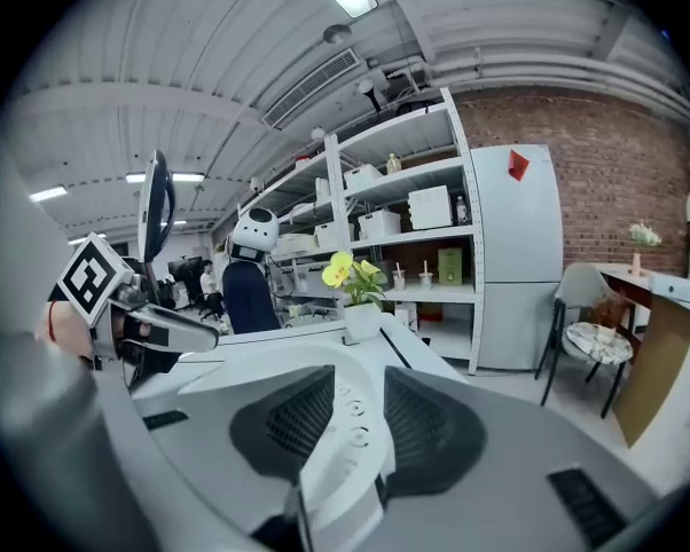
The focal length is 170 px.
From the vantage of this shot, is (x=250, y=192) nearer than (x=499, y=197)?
No

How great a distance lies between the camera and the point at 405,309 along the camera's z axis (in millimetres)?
1247

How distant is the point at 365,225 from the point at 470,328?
1.281m

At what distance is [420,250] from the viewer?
5.258 ft

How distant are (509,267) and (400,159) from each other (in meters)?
1.410

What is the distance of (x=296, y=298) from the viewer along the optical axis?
205.3cm

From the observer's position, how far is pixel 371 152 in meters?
1.371

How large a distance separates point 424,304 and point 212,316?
162.61 inches

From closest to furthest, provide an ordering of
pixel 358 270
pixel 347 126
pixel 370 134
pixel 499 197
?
pixel 358 270
pixel 499 197
pixel 370 134
pixel 347 126

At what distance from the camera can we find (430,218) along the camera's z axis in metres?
0.998

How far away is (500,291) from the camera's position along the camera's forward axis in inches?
32.53

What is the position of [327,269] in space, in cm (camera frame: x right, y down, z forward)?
(-3.0, -1.1, 29.3)

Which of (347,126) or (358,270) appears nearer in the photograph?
(358,270)

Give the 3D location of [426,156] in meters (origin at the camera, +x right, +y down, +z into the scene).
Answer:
(0.776, -1.175, 1.388)

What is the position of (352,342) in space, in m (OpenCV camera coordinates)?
(0.012, 0.119, 0.292)

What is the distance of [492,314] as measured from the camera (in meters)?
0.872

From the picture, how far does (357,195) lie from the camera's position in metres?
1.339

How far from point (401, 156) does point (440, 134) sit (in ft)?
1.492

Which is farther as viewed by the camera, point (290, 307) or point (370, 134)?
point (290, 307)

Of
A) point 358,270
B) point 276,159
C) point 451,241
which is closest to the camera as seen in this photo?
point 358,270

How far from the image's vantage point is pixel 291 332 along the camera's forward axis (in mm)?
386

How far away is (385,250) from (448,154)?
1.153 m

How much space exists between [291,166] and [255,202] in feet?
2.937
